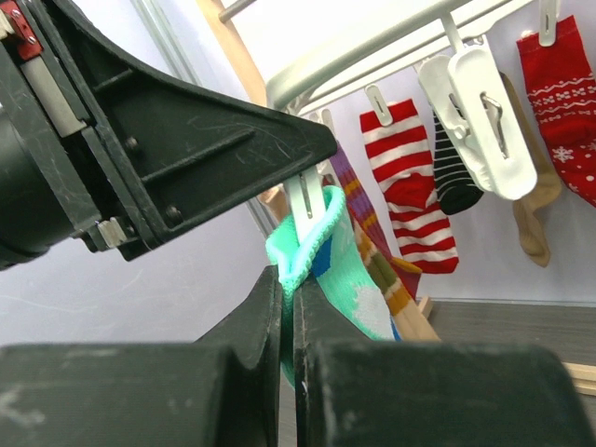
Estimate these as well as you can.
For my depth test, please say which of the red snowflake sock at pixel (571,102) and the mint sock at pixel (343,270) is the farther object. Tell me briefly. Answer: the red snowflake sock
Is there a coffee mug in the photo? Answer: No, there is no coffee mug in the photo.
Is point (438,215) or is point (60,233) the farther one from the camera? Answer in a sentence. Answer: That's point (438,215).
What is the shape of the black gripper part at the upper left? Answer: Roughly triangular, tapering to a point
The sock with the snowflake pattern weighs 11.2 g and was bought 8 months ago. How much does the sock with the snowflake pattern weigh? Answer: The sock with the snowflake pattern weighs 11.2 g.
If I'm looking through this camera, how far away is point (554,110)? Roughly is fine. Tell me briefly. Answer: About 46 centimetres from the camera.
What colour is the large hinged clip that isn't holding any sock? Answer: The large hinged clip is white.
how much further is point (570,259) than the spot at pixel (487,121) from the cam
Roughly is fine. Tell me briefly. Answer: 45 centimetres.
